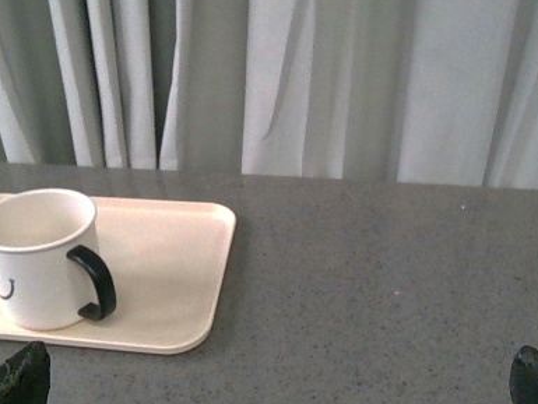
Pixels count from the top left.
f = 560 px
Q: Does the end effector need a leftward or rightward shift to align with the mug?
A: left
Q: After going 13 cm forward, am I still short of the handle? (yes/no)
A: yes
Q: What left-right shift would put the TCP in line with the handle? Give it in centimetres.
A: left by 12.3 cm
Q: Tell me the along-axis distance from the gripper's tips to the mug. Give it in centimetres.
A: 27.9 cm
